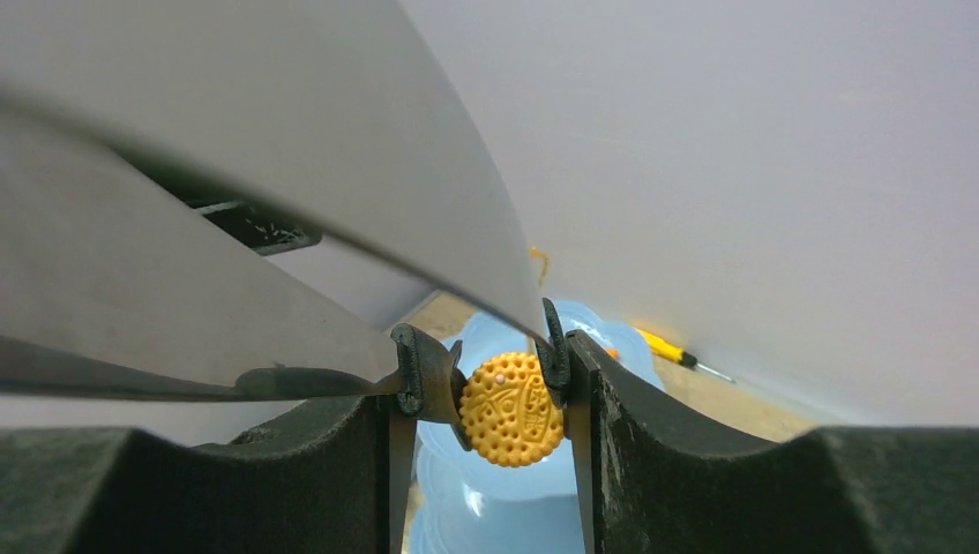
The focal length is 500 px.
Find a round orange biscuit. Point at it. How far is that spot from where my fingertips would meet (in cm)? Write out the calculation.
Where the fingertips would meet: at (493, 337), depth ≈ 15.0 cm
Round orange biscuit: at (512, 414), depth ≈ 13.2 cm
Forward = object depth - fingertip depth = 13.2 - 15.0 = -1.8 cm
Right of the fingertips ≈ 0.5 cm
Down from the fingertips ≈ 1.9 cm
Total distance = √(forward² + right² + down²) = √((-1.8)² + 0.5² + 1.9²) = 2.7 cm
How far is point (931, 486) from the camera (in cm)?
3.2
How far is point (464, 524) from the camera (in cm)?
34.2
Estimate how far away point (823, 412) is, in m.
0.506
